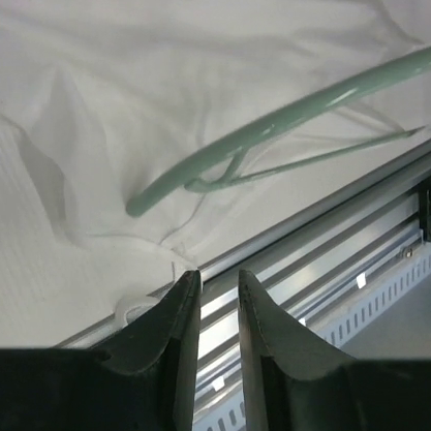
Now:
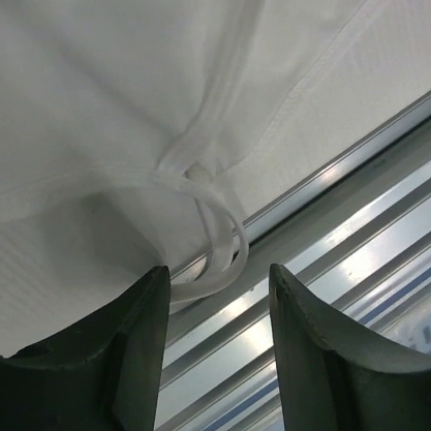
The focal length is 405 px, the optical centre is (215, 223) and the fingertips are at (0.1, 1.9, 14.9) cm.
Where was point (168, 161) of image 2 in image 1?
[167, 241]
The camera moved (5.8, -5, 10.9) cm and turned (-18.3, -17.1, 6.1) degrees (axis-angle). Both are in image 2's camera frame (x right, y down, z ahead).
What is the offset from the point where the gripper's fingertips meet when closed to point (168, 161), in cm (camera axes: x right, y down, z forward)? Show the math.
Match in image 1: (167, 241)
Lens distortion: small
Without the rotation = (167, 241) rotated by (18.3, 17.1, -6.1) degrees = (285, 106)
Disparity in x = 285 - 168 = 117 px
Pixels from centre = 285 - 215 = 70 px
Depth = (focal length * move right - pixels from centre * move ahead) / disparity = (405 * 5.8 - 70 * 10.9) / 117 = (2349 - 763) / 117 = 1586 / 117 = 13.6 cm
Right of the camera = (x - centre x) * depth / focal length = (168 - 215) * 13.6 / 405 = -1.6 cm
Down from the camera = (y - centre y) * depth / focal length = (161 - 223) * 13.6 / 405 = -2.1 cm
From the fingertips = (right, down, depth) - fingertips = (-1.6, -2.1, 13.6) - (0.1, 1.9, 14.9) = (-1.7, -4.0, -1.3) cm
Is that point where the fingertips would close? no
